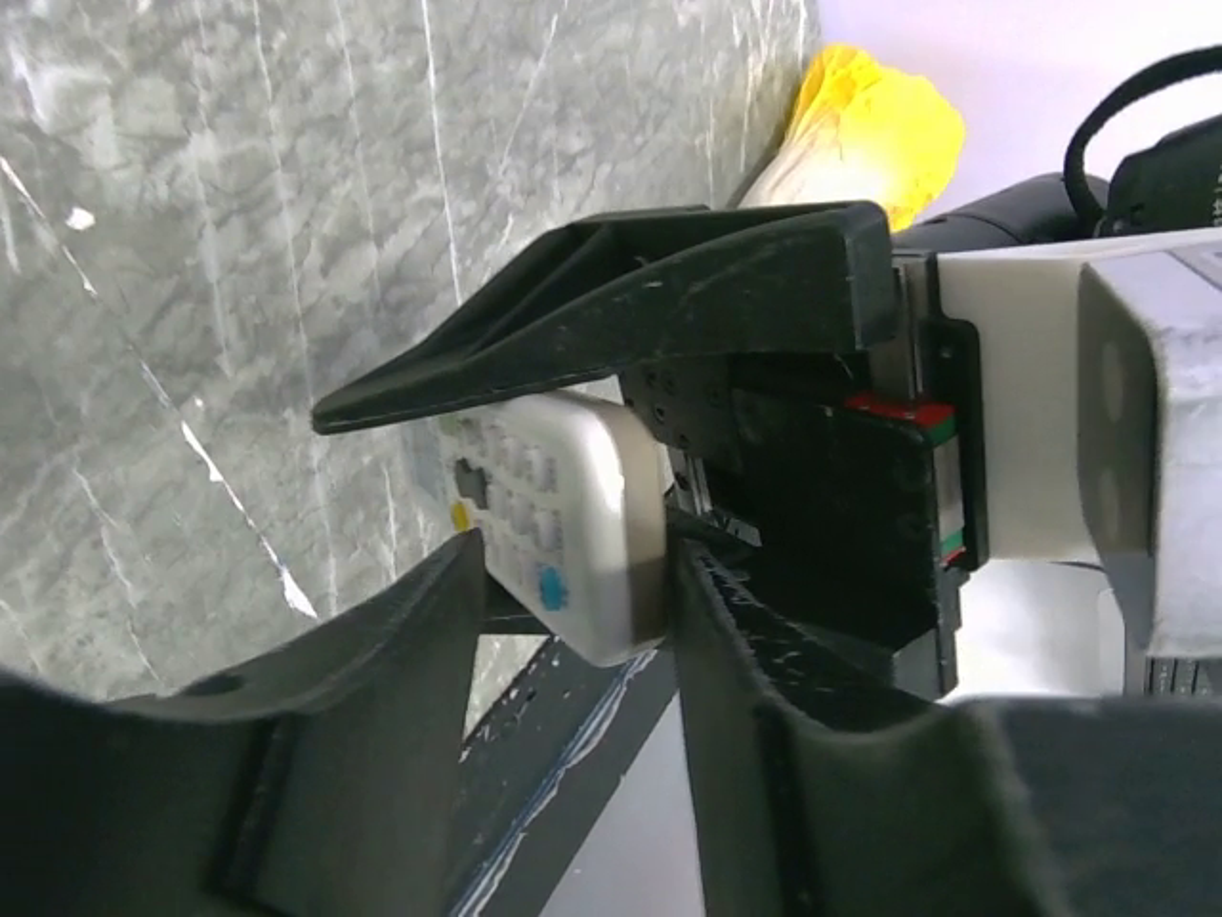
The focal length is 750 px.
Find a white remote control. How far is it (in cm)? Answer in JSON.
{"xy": [554, 472], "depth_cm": 13.4}
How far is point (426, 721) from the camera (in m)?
0.091
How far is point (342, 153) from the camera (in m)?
0.279
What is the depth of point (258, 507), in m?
0.262
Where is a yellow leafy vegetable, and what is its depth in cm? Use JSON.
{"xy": [875, 134], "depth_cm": 50.5}
